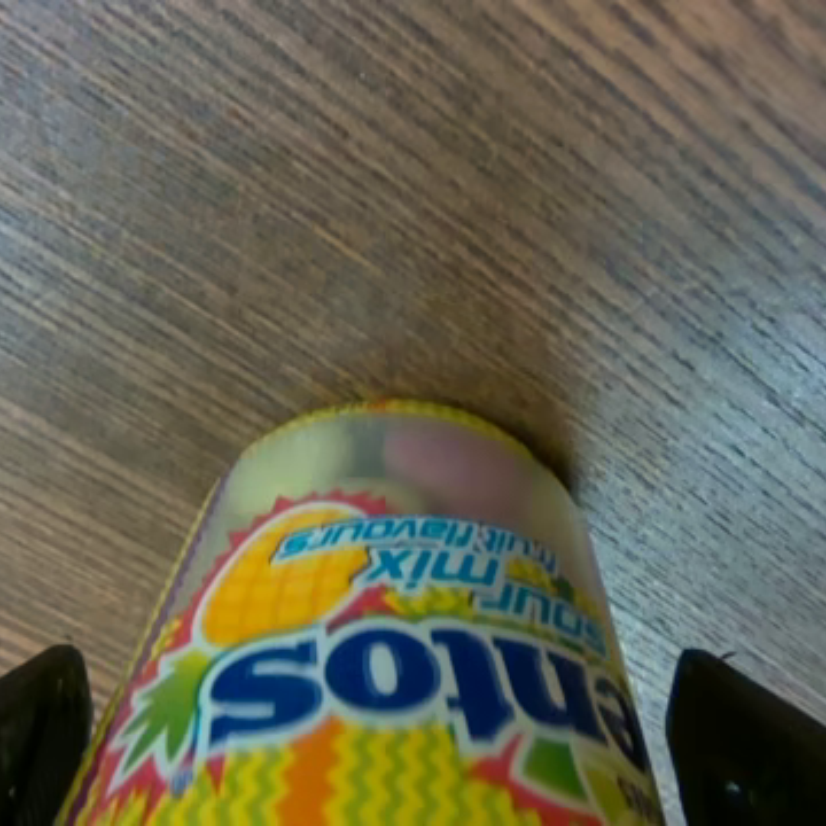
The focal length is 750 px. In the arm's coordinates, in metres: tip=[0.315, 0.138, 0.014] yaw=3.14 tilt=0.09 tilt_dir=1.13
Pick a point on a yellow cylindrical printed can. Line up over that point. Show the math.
Yellow cylindrical printed can: pixel (377, 680)
Spot straight below the gripper: (385, 546)
Offset right in the picture ≈ 0.002 m
Offset up in the picture ≈ 0.027 m, after correcting for the viewing angle (in raw pixels, the point is below the landing spot)
Picture right, in the arm's axes = (cos(yaw), sin(yaw)) = (cos(3.14), sin(3.14)) = (-1.000, 0.002)
Picture up, in the arm's axes = (-sin(yaw), cos(yaw)) = (-0.002, -1.000)
Move = offset right · picture right + offset up · picture up = 0.002 · (-1.000, 0.002) + 0.027 · (-0.002, -1.000) = (-0.002, -0.027) m
Target = tip + move = (0.315, 0.138) + (-0.002, -0.027) = (0.313, 0.111) m
Length of the move = √((-0.002)² + (-0.027)²) = 0.027 m
Already lined up (within 0.02 m)? 0.027 ≥ 0.02, so no
